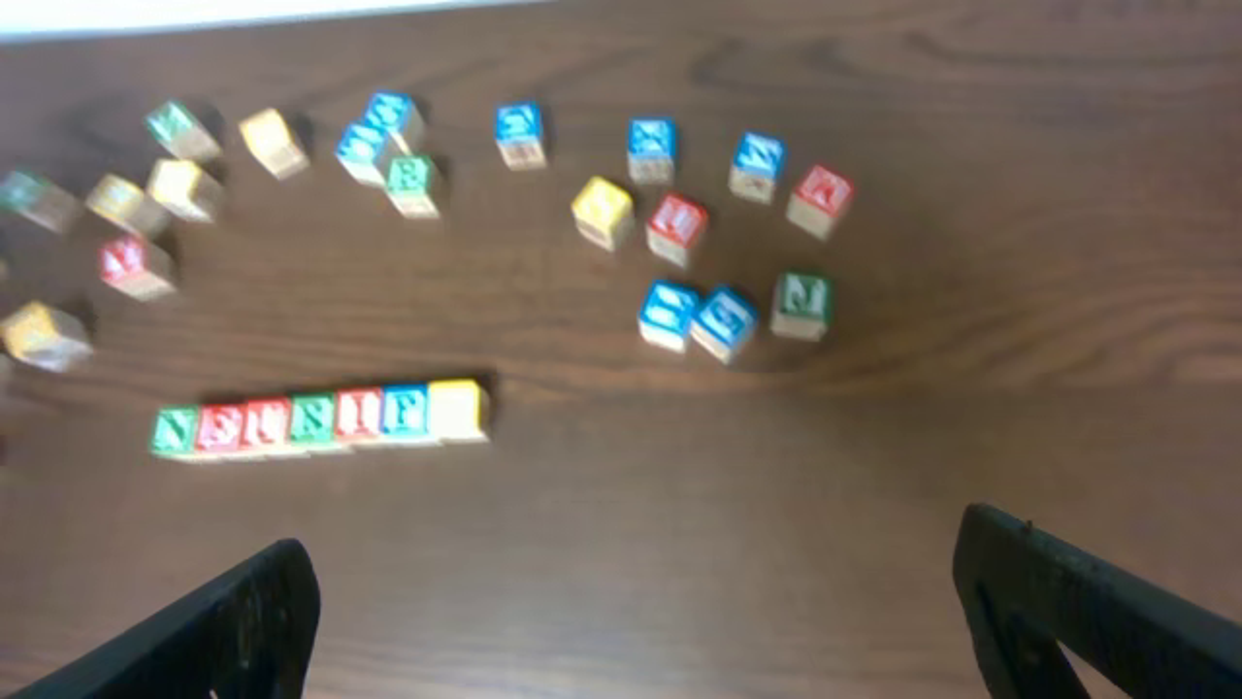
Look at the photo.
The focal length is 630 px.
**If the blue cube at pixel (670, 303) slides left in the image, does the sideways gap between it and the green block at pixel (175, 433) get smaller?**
yes

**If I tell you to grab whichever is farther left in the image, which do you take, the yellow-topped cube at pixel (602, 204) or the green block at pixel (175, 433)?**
the green block

